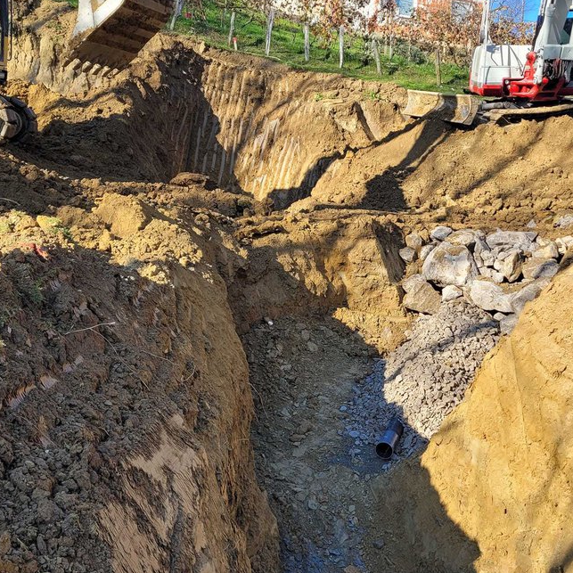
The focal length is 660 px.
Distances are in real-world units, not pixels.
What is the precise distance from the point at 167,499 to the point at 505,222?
26.8ft

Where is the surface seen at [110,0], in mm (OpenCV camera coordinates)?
(-2225, -3613, 8467)

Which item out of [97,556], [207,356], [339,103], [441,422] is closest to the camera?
[97,556]

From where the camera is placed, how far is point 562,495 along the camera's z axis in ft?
15.0

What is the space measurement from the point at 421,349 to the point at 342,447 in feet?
6.32

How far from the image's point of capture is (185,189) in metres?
11.0

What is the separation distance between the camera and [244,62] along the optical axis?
51.8 ft

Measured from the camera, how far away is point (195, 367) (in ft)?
17.6

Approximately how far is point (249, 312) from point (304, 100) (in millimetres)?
8305

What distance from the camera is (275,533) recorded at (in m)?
5.78

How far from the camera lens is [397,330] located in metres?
9.30

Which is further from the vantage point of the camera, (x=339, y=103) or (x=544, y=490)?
(x=339, y=103)

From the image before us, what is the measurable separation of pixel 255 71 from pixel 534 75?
20.5 ft

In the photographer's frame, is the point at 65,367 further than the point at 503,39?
No

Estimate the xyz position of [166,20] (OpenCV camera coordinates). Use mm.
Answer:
(-1687, -3735, 9395)

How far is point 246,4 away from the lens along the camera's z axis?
2491cm

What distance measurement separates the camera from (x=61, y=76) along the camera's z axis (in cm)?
1412

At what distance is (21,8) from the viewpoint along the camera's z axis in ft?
47.7

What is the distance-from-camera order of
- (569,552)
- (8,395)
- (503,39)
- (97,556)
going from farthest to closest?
(503,39), (569,552), (8,395), (97,556)

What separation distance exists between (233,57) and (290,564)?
12.9m

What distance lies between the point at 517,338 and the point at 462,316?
129 inches

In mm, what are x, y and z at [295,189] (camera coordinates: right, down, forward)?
(204, -2156, 14697)

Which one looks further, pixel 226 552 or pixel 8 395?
pixel 226 552
